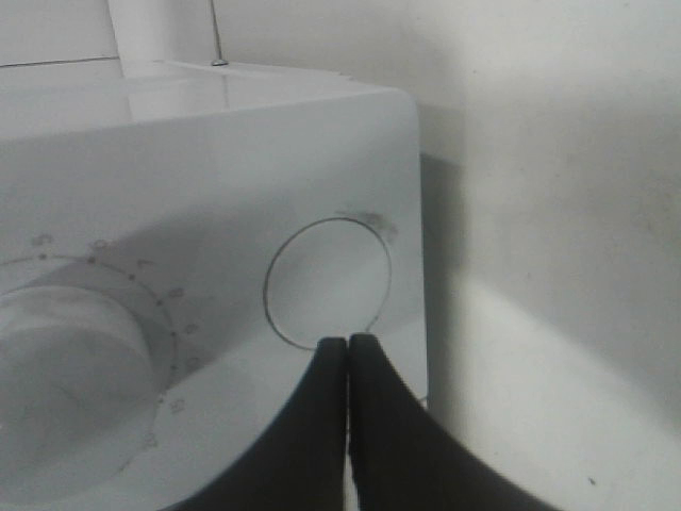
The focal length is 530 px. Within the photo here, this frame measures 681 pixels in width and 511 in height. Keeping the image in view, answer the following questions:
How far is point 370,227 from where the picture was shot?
0.130m

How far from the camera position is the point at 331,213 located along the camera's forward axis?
0.124 m

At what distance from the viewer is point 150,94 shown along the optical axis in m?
0.142

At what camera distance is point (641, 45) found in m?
0.093

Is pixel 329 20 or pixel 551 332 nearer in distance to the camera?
pixel 551 332

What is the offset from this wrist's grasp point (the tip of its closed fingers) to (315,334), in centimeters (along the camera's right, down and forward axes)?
(-0.6, -0.7, 1.2)

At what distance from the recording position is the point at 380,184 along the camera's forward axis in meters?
0.128

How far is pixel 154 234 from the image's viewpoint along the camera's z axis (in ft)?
0.351

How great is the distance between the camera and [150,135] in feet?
0.335

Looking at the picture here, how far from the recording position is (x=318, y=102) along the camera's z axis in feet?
0.384

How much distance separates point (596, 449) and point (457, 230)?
63 mm

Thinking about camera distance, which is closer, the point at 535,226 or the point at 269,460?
the point at 269,460

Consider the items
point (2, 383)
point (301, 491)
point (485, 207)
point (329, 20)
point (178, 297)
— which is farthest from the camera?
point (329, 20)

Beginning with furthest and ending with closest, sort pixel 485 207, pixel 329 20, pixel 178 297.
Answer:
1. pixel 329 20
2. pixel 485 207
3. pixel 178 297

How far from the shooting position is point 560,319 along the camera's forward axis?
0.122m

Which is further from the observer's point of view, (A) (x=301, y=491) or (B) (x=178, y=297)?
(B) (x=178, y=297)

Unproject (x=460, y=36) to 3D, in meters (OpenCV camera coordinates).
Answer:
(0.030, -0.050, 0.135)

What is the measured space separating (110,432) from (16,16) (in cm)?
83.4

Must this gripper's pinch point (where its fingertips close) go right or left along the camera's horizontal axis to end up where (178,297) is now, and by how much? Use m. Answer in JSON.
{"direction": "left", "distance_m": 0.035}

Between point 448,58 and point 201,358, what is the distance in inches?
3.83

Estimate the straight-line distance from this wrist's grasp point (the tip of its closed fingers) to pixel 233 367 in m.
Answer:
0.026

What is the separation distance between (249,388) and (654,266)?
0.090 m

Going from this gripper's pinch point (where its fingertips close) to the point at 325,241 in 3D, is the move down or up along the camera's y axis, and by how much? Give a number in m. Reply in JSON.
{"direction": "up", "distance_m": 0.030}

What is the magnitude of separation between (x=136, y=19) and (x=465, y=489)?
63.6cm

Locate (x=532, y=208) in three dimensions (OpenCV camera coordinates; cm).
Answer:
(4.4, -0.6, 12.3)

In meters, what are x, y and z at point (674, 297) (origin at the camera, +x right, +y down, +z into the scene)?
(0.060, 0.011, 0.096)

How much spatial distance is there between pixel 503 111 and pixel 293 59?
130 mm
